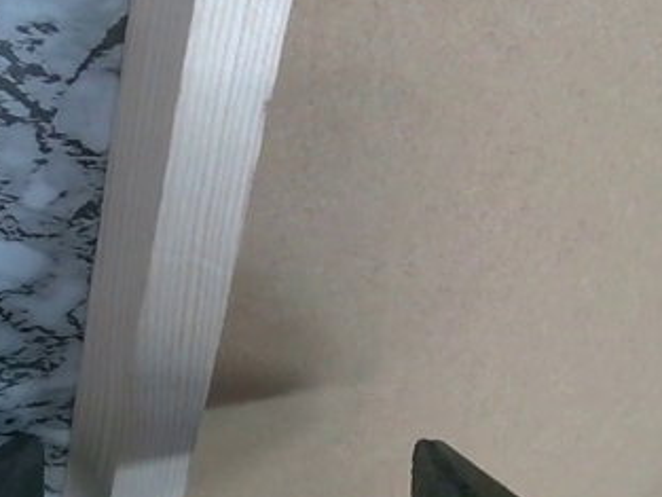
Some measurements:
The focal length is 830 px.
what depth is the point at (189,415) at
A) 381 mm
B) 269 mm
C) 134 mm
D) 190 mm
C
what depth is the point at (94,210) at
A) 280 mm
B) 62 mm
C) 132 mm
C
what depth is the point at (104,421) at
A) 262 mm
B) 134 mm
B
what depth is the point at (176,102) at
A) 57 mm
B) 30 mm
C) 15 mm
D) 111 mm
D
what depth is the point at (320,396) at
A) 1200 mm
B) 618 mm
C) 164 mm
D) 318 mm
C
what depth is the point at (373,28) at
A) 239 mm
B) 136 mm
B
